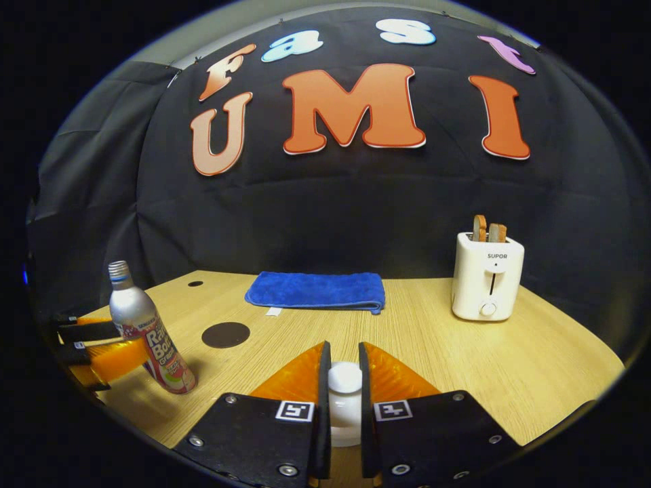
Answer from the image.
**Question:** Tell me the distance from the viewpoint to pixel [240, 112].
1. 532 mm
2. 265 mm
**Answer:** 1.

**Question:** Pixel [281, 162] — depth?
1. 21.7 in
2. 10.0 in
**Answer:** 1.

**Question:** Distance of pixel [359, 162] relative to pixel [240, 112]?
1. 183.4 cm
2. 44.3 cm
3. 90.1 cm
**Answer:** 2.

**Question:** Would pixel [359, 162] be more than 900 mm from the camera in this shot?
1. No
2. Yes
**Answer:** 1.

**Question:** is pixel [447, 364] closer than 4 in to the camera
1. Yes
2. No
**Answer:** 2.

